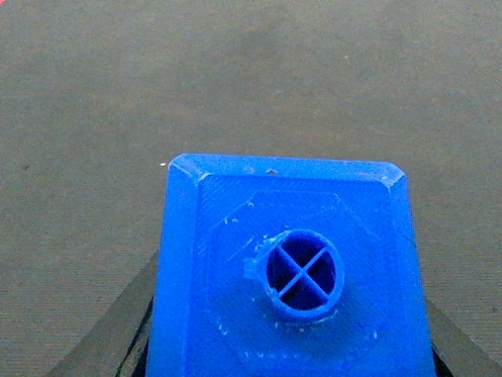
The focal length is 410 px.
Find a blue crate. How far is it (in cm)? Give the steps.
Position in the image: (288, 291)
Opposite edges: (158, 273), (418, 273)
Size in the image = 418 - 158 = 260 px
Actual size ~ 4.3 cm
Depth = focal length * actual size / size in the image = 410 * 4.3 / 260 = 6.8 cm
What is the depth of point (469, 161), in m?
0.383
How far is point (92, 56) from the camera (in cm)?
61.2
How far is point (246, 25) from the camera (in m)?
0.644
